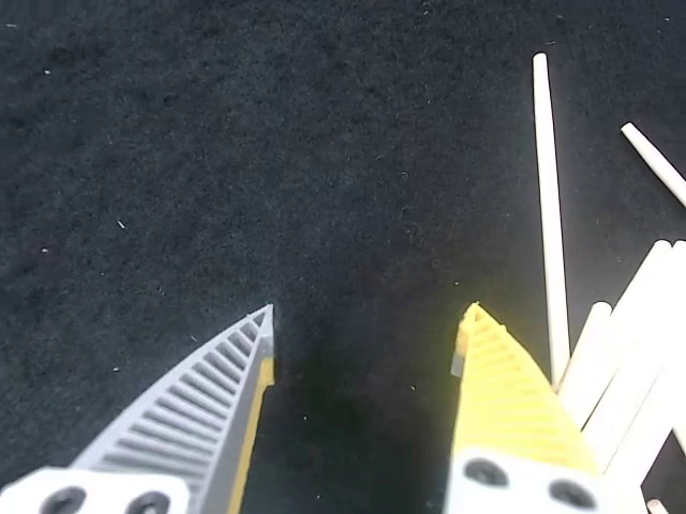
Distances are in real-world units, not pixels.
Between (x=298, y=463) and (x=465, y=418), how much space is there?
0.070m

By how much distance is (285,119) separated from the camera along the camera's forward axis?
16.6cm

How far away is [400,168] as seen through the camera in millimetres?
168

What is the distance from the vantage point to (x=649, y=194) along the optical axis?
183 mm

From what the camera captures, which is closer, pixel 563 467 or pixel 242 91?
pixel 563 467

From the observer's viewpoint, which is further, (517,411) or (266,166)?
(266,166)

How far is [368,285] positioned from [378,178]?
0.037 meters

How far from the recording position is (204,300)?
149mm

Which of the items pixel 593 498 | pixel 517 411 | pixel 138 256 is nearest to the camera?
pixel 593 498

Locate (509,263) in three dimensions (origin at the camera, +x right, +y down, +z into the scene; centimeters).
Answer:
(6.1, 0.5, 16.8)

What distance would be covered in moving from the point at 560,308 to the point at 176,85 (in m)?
0.150

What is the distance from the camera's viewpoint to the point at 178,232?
15.2cm

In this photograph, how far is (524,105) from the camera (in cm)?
18.2

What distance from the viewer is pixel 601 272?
0.173 meters

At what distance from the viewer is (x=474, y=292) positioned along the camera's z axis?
6.43 inches

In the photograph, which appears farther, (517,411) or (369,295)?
(369,295)

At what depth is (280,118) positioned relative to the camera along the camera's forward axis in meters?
0.166

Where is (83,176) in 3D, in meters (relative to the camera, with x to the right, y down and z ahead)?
(-0.076, -0.023, 0.151)

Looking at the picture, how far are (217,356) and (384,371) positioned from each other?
6.5cm

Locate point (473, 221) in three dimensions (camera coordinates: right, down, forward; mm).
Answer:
(49, -10, 169)

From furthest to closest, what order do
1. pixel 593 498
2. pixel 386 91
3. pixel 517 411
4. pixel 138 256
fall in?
pixel 386 91 → pixel 138 256 → pixel 517 411 → pixel 593 498

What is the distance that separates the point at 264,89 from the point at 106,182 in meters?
0.060

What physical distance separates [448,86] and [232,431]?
0.143 m
